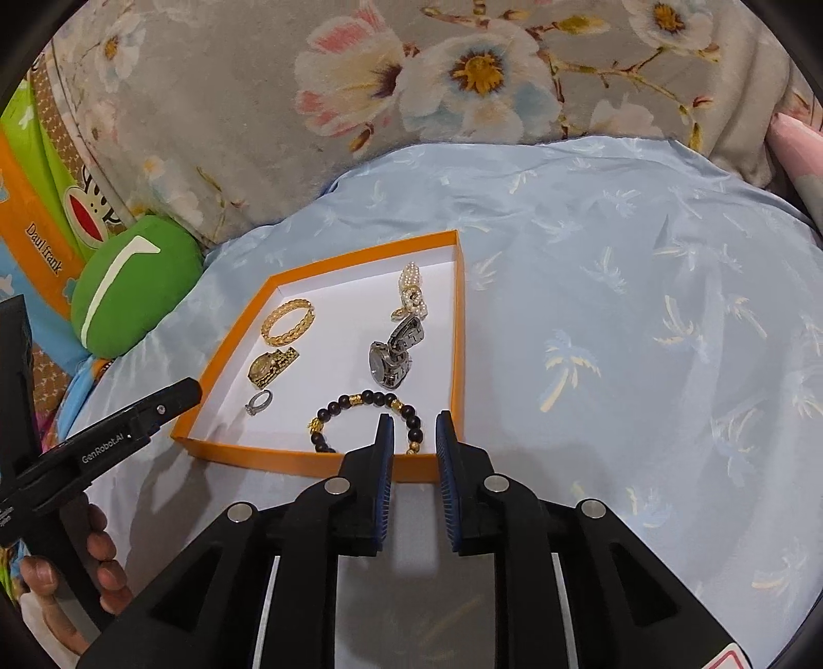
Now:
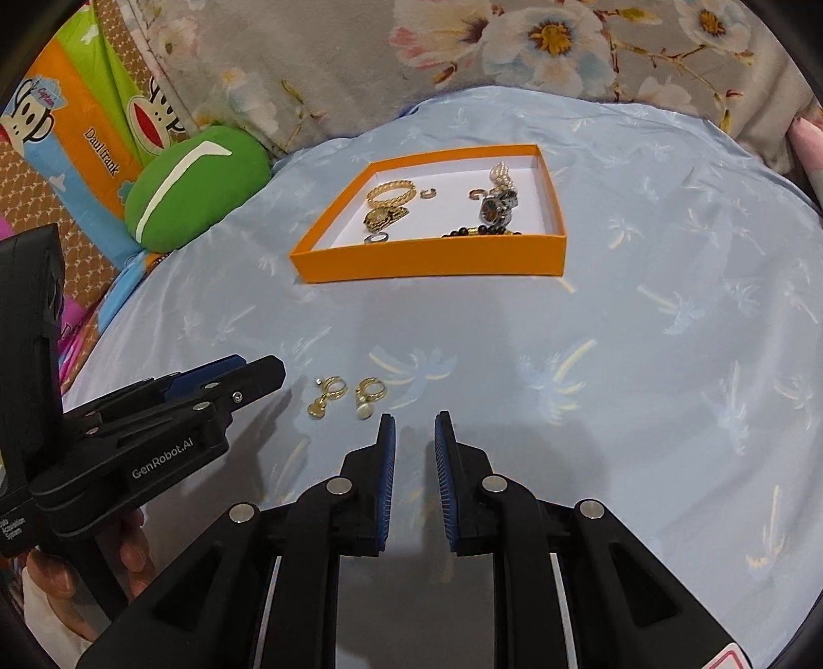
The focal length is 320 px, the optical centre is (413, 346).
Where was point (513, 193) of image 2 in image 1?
[417, 322]
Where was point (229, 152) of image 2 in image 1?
[158, 249]
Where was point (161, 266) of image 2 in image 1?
[106, 375]
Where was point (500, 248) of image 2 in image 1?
hidden
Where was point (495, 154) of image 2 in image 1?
[406, 250]
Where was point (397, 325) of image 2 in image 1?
hidden
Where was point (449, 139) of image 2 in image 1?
[365, 224]
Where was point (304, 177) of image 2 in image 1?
[219, 286]
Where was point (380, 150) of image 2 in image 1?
[295, 244]
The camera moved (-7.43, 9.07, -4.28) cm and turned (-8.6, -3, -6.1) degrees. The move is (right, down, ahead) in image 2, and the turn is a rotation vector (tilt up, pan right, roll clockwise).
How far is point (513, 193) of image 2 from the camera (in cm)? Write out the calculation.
In image 1: (417, 322)
Lens distortion: too large to triangulate
Estimated depth ≈ 25.8 cm
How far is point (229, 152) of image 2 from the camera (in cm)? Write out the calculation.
In image 1: (158, 249)
Lens distortion: too large to triangulate
Estimated depth ≈ 49.3 cm
